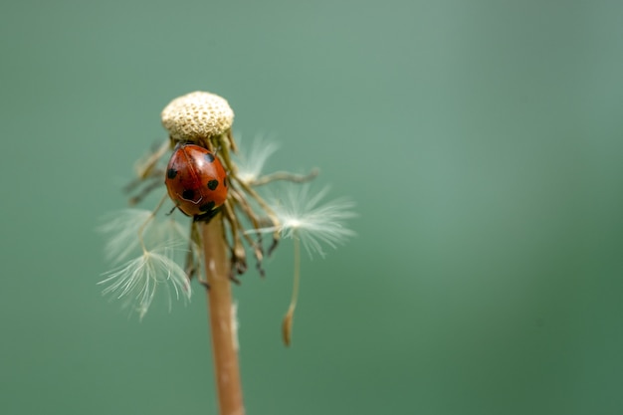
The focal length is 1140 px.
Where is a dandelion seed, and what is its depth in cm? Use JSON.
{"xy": [309, 233], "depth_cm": 11.4}
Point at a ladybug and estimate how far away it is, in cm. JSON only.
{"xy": [196, 181], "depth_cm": 9.7}
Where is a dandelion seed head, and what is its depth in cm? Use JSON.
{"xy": [197, 116], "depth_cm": 10.1}
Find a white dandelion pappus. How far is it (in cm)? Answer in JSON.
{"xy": [147, 281], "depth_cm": 10.5}
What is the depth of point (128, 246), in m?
0.12
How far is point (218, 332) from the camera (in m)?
0.11
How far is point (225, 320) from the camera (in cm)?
10.6
